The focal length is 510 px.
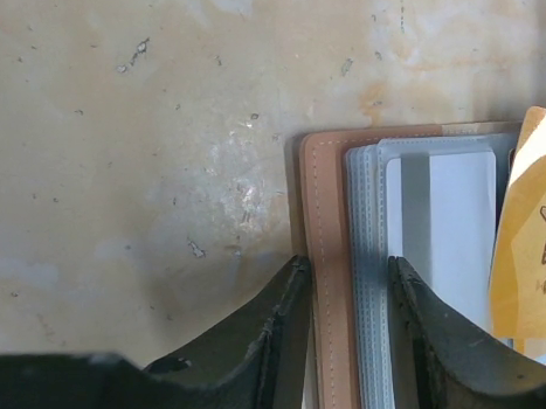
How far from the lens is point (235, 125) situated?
14.2 cm

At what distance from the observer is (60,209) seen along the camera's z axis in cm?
12.6

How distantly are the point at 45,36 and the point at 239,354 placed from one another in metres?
0.087

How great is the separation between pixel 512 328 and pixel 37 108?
6.56 inches

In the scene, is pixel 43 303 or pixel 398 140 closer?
pixel 43 303

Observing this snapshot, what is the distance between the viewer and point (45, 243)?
0.125 m

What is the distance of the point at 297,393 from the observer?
0.108m

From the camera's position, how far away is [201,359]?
0.256ft

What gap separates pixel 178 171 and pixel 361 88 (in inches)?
2.50

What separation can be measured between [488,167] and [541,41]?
7.1 centimetres

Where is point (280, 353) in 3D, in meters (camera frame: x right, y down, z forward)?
(0.001, 0.025, 0.085)

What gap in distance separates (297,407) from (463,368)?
0.051 meters

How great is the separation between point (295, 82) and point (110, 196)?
0.060 m

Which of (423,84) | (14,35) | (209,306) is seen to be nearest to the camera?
(14,35)

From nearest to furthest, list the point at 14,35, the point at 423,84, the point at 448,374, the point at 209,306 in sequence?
1. the point at 448,374
2. the point at 14,35
3. the point at 209,306
4. the point at 423,84

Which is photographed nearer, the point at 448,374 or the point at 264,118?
the point at 448,374

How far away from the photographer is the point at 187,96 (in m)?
0.136

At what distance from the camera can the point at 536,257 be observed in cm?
17.5

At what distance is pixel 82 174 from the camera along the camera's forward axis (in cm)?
12.8

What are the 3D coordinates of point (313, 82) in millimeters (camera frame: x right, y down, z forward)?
(13, -37, 151)

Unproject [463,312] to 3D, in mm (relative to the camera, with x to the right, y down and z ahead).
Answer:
(65, 37, 165)

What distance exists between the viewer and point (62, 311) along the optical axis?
0.128m
